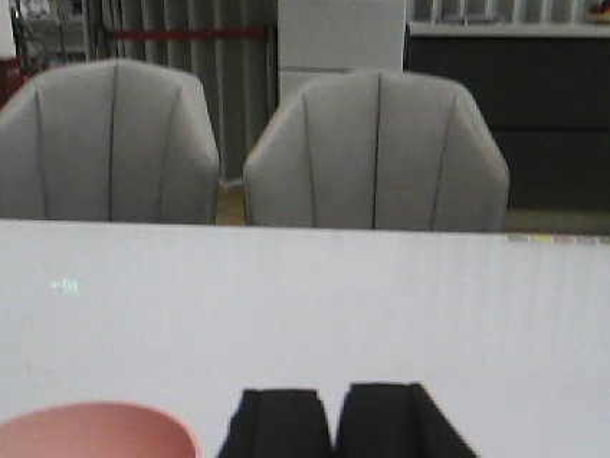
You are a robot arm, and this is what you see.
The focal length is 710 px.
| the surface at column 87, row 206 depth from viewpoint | 144cm. |
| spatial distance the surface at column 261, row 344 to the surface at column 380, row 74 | 89cm. |
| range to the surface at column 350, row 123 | 135cm. |
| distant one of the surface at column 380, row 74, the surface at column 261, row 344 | The surface at column 380, row 74. |
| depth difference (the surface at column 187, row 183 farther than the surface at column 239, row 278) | 57cm. |
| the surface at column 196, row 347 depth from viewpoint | 61cm. |
